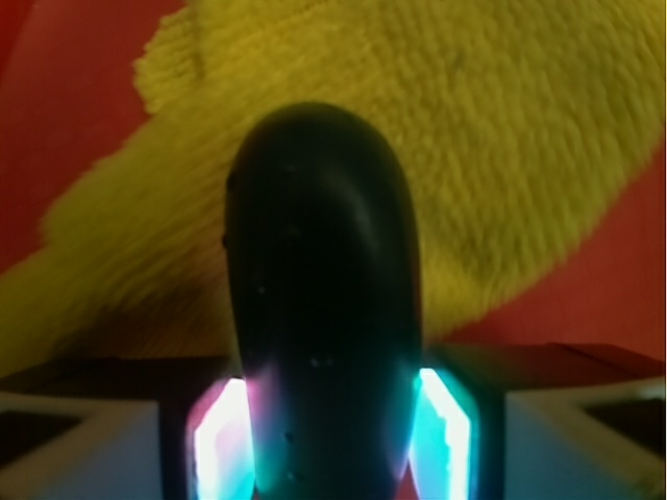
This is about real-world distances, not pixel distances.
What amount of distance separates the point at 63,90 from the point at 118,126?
2.0 cm

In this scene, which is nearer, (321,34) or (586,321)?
(321,34)

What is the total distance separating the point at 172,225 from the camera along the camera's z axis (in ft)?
0.311

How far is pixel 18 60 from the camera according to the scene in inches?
3.55

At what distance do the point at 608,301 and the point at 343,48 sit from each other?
121 millimetres

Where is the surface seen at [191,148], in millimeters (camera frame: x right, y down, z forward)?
(-35, -29, 94)

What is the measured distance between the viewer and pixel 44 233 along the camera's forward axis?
9.8 centimetres

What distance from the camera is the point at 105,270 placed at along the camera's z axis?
0.314 ft

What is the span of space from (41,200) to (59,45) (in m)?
0.046

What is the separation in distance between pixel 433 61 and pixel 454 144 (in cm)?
2.3

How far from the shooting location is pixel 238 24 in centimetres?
9.1

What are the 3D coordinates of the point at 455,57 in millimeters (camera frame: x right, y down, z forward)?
(38, -54, 91)

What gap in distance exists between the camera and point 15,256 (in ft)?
0.327

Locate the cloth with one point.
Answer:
(501, 156)

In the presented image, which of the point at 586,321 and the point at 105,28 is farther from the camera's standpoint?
the point at 586,321

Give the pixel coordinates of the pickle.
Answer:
[323,311]

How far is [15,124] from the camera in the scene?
9.4cm

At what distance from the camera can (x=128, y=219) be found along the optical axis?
0.095 metres

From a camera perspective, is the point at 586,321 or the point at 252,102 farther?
the point at 586,321
